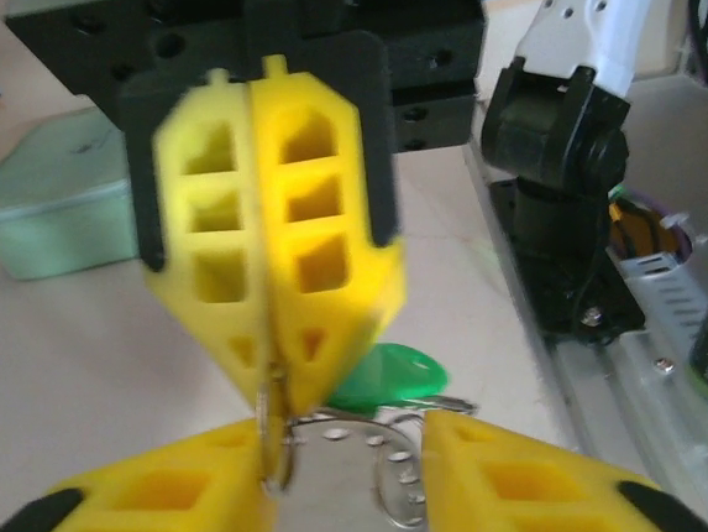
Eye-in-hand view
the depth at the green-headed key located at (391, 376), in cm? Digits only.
11.0
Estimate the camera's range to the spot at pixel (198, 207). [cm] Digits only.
9.1
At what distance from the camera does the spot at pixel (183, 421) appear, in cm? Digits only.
34.5
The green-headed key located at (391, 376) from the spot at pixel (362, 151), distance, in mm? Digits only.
51
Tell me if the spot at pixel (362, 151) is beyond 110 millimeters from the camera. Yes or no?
no
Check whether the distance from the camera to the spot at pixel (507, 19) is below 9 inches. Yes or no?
no
